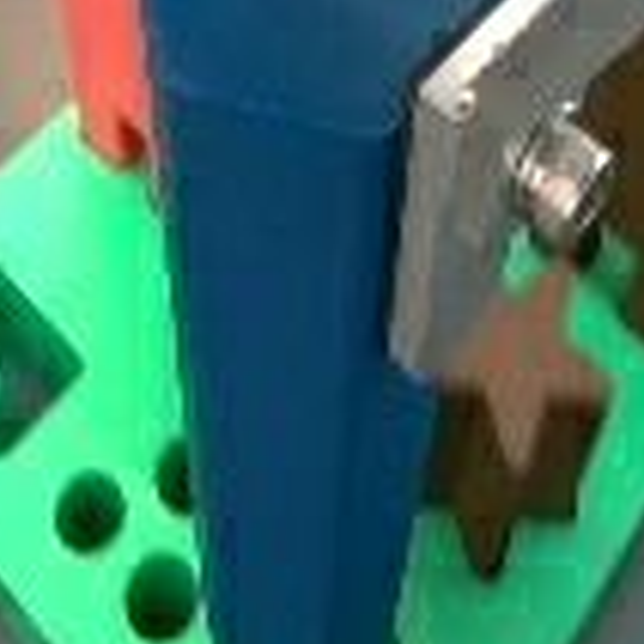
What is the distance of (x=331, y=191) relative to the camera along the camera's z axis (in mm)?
119

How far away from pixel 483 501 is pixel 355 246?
0.150 metres

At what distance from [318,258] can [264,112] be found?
0.060 ft

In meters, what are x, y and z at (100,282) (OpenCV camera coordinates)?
(-0.076, -0.010, 0.322)

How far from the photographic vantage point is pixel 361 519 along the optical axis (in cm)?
16.9

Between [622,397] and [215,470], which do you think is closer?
[215,470]

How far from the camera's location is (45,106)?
0.430 m

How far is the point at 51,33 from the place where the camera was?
1.481 ft

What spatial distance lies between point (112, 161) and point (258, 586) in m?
0.193

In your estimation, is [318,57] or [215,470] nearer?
[318,57]

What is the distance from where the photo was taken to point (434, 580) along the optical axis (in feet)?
0.912

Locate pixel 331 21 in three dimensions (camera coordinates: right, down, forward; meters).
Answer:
(0.001, -0.029, 0.124)

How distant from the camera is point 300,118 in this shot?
114 mm

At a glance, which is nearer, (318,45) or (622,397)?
(318,45)

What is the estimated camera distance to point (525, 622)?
27.3 cm

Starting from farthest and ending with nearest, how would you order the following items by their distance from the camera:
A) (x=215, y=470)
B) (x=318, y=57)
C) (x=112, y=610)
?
(x=112, y=610), (x=215, y=470), (x=318, y=57)

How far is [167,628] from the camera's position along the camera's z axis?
0.993 feet

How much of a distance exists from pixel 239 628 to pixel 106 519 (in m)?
0.124

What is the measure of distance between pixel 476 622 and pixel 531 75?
0.186 m

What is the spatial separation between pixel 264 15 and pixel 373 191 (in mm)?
23

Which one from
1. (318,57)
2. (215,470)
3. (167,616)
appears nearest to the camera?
(318,57)

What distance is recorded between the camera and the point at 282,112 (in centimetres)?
11.4

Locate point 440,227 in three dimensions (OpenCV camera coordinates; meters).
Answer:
(0.014, -0.009, 0.118)
